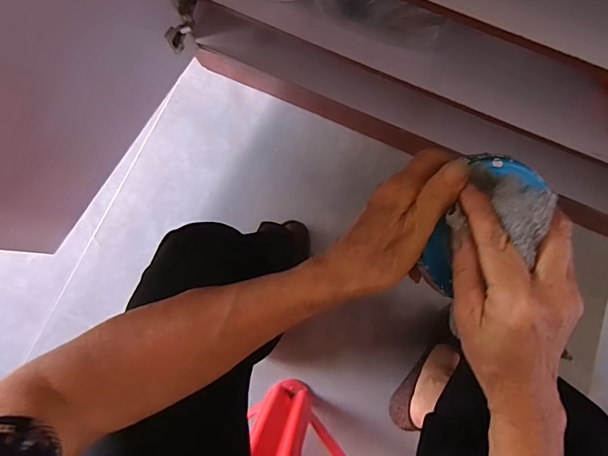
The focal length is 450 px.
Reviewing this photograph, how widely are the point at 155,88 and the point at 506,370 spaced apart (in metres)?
0.625

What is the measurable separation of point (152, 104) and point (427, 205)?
559mm

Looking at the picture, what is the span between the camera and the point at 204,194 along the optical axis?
831mm

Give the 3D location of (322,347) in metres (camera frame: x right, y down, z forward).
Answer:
(0.034, 0.194, 0.777)

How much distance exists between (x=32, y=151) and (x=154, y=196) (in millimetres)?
252

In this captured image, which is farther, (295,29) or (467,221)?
(295,29)

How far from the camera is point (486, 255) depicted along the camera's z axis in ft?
0.847

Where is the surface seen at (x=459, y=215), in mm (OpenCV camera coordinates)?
(97, -8, 271)

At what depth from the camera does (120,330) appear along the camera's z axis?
0.981ft

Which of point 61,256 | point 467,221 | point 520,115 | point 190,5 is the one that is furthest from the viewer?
point 61,256

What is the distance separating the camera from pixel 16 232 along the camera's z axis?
0.658 meters

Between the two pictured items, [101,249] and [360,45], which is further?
[101,249]

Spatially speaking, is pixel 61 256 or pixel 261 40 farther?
pixel 61 256

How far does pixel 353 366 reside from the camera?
769 millimetres

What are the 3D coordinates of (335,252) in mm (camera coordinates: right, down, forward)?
(22, 15, 294)

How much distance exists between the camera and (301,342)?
0.778 meters

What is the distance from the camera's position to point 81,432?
0.282 metres

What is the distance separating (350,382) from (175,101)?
1.906 feet

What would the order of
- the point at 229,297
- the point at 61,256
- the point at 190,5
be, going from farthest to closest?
the point at 61,256 → the point at 190,5 → the point at 229,297

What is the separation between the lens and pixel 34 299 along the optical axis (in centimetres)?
82.8

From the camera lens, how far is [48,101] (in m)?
0.565

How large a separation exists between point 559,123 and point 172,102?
649 mm

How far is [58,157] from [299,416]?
0.483 metres
